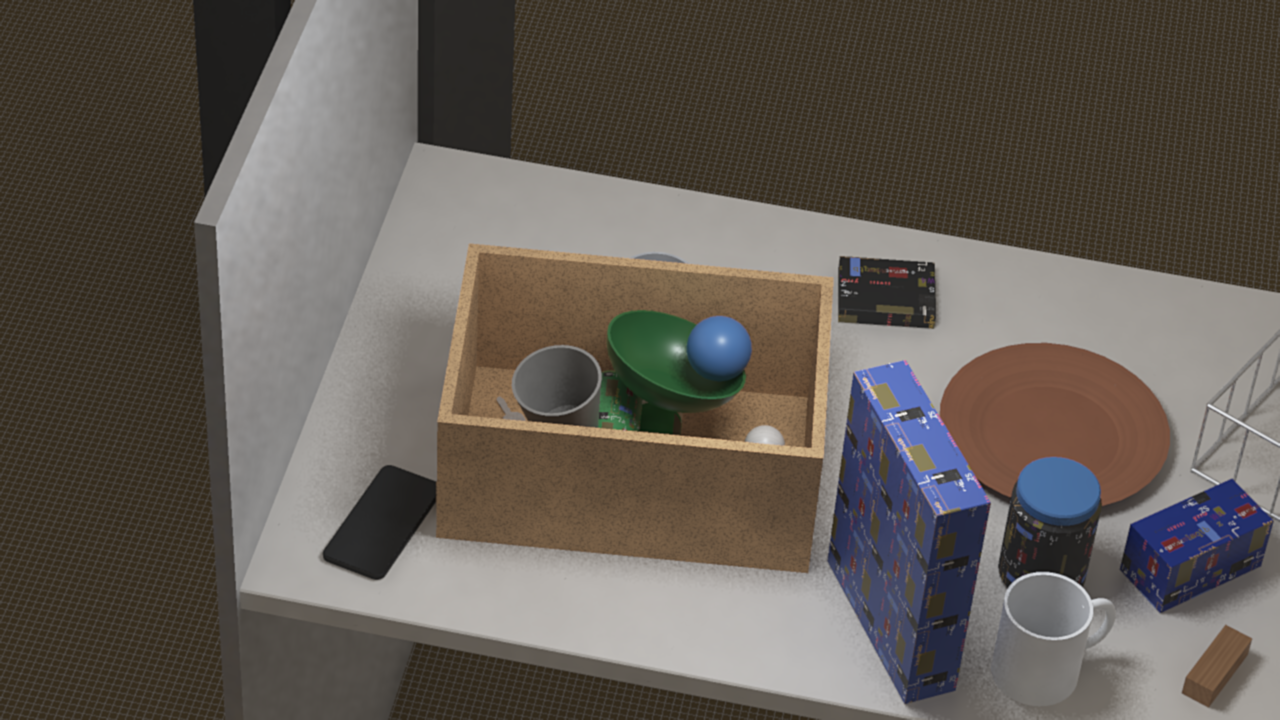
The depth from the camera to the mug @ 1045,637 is 3.10 metres.
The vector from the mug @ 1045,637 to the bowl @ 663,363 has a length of 0.51 metres.
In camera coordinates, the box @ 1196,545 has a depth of 3.23 metres.
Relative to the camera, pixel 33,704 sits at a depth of 4.24 metres.
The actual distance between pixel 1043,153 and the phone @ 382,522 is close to 2.11 metres.
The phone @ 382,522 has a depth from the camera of 3.28 metres.
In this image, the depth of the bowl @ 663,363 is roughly 3.34 metres.
